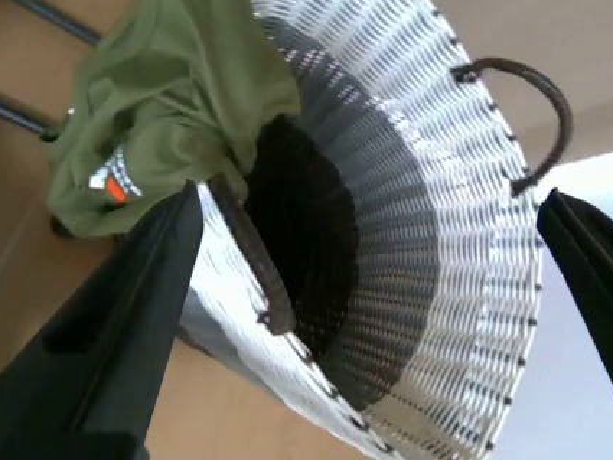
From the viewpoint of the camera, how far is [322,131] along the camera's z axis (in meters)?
0.672

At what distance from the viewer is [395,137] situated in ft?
1.953

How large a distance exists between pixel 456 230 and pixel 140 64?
415 mm

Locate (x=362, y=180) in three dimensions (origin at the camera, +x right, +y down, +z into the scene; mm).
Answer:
(83, -72, 683)

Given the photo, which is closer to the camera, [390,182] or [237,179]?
[237,179]

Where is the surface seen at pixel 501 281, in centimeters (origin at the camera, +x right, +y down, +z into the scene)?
(21.8, 5.8, 51.0)

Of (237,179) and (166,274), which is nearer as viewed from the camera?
(166,274)

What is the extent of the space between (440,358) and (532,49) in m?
0.529

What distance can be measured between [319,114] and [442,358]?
1.180 feet

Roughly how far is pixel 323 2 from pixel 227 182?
327mm

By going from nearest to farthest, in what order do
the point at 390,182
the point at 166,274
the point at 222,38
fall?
the point at 166,274 → the point at 222,38 → the point at 390,182

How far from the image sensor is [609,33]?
656 mm

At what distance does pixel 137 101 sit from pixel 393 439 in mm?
406

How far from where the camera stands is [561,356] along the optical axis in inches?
30.20

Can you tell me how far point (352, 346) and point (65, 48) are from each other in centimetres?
57.1

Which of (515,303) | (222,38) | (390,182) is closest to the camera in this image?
(222,38)

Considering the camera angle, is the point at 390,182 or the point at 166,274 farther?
the point at 390,182

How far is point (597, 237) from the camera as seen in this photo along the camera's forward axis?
0.134 metres

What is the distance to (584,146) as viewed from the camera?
88.6 cm

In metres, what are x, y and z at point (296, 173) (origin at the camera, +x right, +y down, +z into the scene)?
(-0.014, -0.087, 0.726)

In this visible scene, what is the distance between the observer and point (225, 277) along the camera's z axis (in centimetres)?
34.8

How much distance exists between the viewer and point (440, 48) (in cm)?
47.1

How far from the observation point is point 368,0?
0.482 m
